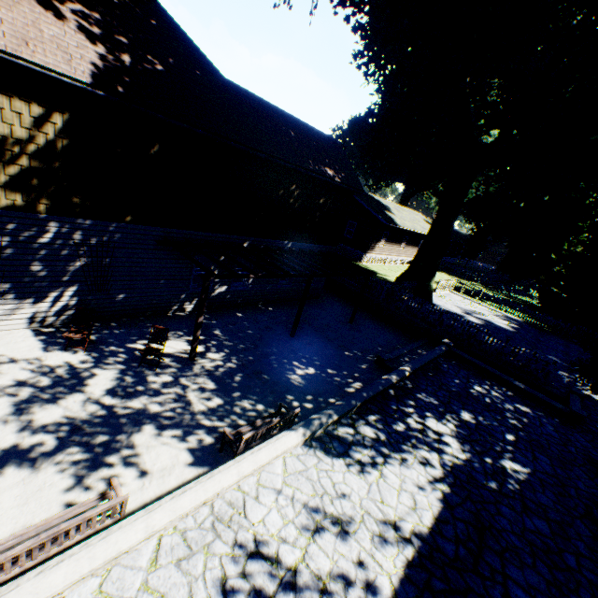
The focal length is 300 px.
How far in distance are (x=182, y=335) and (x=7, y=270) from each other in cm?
509

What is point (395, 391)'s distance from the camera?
9.69 meters

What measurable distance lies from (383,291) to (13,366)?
55.8 feet

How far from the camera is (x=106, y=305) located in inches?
406

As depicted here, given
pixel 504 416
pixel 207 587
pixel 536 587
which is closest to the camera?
pixel 207 587

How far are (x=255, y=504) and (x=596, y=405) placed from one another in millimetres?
16479

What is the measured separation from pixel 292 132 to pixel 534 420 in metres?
15.5

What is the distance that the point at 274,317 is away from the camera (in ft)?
48.5

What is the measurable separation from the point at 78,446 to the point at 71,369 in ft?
8.70

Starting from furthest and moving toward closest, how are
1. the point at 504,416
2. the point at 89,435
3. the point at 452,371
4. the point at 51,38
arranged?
the point at 452,371, the point at 504,416, the point at 51,38, the point at 89,435

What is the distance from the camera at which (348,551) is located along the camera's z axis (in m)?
4.84

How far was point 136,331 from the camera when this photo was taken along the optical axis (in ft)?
34.3

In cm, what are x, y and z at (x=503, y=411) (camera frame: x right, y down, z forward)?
(717, 395, 1050)

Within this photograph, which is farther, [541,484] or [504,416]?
[504,416]

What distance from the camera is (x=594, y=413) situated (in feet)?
41.2

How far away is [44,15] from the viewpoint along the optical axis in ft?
24.4

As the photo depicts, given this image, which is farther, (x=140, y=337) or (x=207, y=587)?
(x=140, y=337)

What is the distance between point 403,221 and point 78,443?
32231 mm

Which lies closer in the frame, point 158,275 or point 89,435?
point 89,435

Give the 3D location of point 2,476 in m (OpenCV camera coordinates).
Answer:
(-5.28, 3.15, 5.32)

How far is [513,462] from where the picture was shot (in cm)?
807

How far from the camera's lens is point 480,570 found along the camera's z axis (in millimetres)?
5164

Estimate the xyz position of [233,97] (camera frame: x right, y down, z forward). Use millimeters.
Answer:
(-2623, -8018, 11906)
